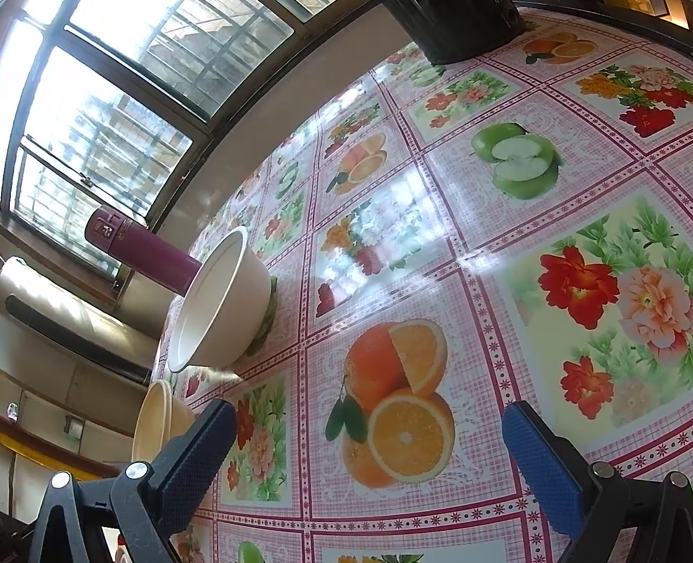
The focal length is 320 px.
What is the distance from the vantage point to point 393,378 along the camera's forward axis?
0.519ft

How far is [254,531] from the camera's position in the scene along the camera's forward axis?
0.164m

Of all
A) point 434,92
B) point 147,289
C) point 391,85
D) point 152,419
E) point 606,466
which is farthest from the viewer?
point 147,289

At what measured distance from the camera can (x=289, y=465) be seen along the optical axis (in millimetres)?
175

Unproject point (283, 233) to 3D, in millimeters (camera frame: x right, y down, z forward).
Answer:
(-72, -55, 357)

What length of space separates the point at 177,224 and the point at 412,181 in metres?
1.475

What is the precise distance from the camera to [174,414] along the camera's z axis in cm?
25.5

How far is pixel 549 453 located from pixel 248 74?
1433 mm

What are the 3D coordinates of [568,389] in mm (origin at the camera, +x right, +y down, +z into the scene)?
(85, 40, 96)

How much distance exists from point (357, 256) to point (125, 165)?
167.1 centimetres

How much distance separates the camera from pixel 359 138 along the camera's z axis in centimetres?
35.3

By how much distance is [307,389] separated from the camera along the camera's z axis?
198mm

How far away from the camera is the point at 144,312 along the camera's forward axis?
5.840 ft

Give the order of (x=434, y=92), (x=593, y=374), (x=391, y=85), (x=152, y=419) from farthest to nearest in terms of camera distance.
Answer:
(x=391, y=85) → (x=152, y=419) → (x=434, y=92) → (x=593, y=374)

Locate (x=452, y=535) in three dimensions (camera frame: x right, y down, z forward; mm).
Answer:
(42, 102, 94)

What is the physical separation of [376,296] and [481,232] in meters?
0.074

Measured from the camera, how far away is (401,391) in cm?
15.1

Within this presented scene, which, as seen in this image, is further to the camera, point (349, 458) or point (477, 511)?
point (349, 458)

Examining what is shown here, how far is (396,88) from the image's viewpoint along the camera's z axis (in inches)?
14.61

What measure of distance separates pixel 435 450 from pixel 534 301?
0.261ft

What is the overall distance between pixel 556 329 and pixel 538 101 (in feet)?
0.598

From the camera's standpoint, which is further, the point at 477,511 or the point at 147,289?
the point at 147,289

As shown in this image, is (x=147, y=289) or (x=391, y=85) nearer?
(x=391, y=85)
